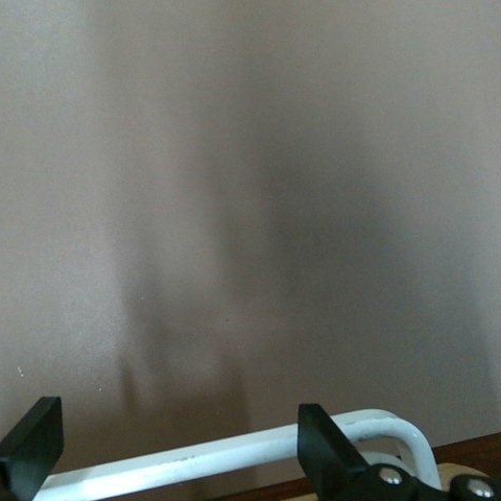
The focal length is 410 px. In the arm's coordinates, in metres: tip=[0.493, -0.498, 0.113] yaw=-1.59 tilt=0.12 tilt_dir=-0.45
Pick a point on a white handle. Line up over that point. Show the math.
White handle: at (235, 452)
Going straight down, the gripper lands at: (184, 347)
Gap right in the picture ≈ 0.020 m
Gap up in the picture ≈ -0.011 m
Picture right, in the arm's axes = (cos(yaw), sin(yaw)) = (cos(-1.59), sin(-1.59)) = (-0.019, -1.000)
Picture up, in the arm's axes = (-sin(yaw), cos(yaw)) = (1.000, -0.019)
Move = gap right × picture right + gap up × picture up = 0.020 × (-0.019, -1.000) + (-0.011) × (1.000, -0.019) = (-0.011, -0.020) m
New position = tip + move = (0.493, -0.498) + (-0.011, -0.020) = (0.482, -0.518) m
Distance to move = √((-0.011)² + (-0.020)²) = 0.023 m
Lined up already (within 0.02 m)? 0.023 ≥ 0.02, so no
